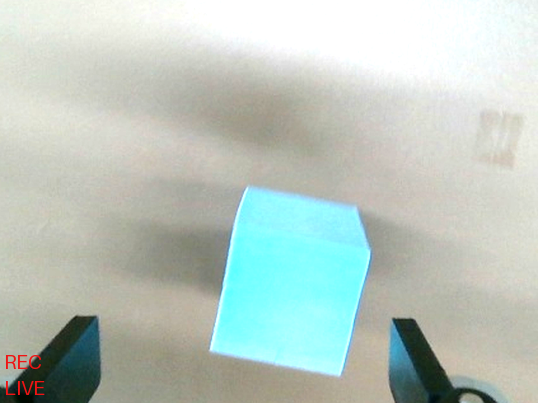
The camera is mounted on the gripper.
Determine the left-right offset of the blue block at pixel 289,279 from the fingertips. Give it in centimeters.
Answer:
right 1.6
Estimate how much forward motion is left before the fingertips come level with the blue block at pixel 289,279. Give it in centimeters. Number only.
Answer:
6.3
